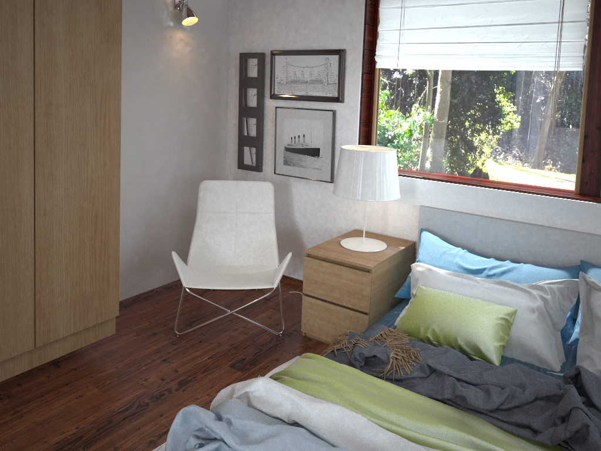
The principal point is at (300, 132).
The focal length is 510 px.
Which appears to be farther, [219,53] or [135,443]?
[219,53]

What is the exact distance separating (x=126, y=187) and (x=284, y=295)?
4.28 ft

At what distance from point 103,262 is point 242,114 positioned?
1676 millimetres

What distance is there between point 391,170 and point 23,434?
210 cm

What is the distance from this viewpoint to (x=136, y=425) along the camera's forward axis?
215 centimetres

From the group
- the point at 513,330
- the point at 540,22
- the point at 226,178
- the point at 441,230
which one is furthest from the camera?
the point at 226,178

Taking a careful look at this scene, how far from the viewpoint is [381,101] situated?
3.47 metres

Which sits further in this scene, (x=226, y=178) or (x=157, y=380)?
(x=226, y=178)

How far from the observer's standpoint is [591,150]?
109 inches

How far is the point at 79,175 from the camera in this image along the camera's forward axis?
2.41m

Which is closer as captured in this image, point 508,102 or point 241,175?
point 508,102

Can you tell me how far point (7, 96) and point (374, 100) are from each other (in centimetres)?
219

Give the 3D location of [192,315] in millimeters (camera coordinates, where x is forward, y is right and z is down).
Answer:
(3209, -675, 1143)

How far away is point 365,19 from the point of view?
3.38 meters

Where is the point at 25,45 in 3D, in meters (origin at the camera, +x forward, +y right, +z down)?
(2.16, -1.16, -0.37)

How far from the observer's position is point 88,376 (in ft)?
8.19

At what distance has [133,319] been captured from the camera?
312 cm

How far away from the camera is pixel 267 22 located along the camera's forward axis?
382 cm

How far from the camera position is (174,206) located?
3703 mm

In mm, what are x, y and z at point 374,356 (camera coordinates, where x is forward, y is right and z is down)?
(2090, 301, 915)

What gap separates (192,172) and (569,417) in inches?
112

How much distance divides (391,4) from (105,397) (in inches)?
107

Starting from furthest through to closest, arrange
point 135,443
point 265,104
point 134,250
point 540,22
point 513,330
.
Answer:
point 265,104 → point 134,250 → point 540,22 → point 513,330 → point 135,443
